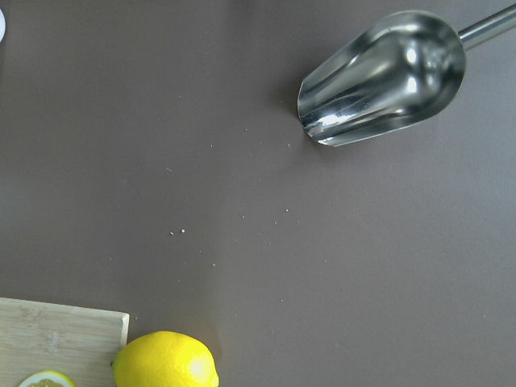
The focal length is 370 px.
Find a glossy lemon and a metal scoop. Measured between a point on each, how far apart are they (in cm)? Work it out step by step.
Glossy lemon: at (160, 359), depth ≈ 30.5 cm
Metal scoop: at (398, 74), depth ≈ 34.3 cm
Gap in the image plane ≈ 32.3 cm
Depth gap = 34.3 − 30.5 = 3.8 cm
Distance = √(gap in the image plane² + depth gap²) = √(32.3² + 3.8²) = 32.5 cm
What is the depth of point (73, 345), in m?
0.347
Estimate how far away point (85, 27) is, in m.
0.365
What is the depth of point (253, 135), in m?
0.366
